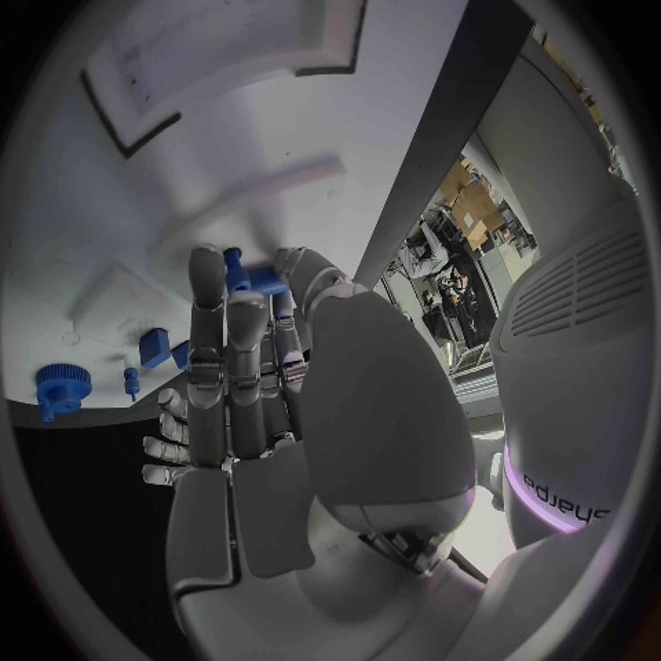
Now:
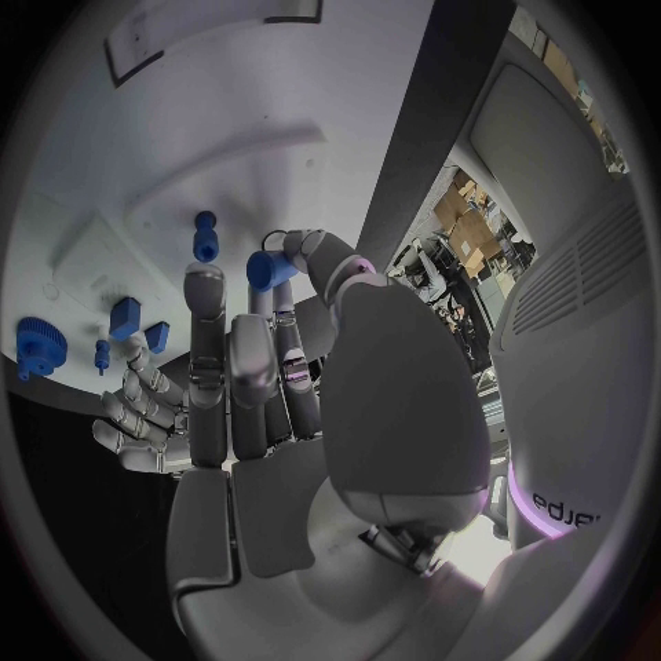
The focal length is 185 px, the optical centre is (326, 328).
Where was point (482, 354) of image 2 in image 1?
[485, 326]
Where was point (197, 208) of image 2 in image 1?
[222, 246]
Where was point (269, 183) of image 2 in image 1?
[291, 215]
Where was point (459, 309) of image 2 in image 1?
[462, 278]
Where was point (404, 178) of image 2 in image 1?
[414, 184]
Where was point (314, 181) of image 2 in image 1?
[332, 205]
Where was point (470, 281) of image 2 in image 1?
[473, 253]
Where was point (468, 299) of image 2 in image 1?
[471, 270]
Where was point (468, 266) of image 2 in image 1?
[471, 238]
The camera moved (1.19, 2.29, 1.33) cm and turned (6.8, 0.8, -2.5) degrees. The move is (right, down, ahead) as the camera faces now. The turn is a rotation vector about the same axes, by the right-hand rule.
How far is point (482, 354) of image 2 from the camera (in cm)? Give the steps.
Match in image 1: (485, 326)
Lens distortion: too large to triangulate
Estimated depth: about 201.4 cm
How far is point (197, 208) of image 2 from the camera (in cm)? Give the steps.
Match in image 1: (222, 246)
Lens distortion: too large to triangulate
Estimated depth: about 7.4 cm
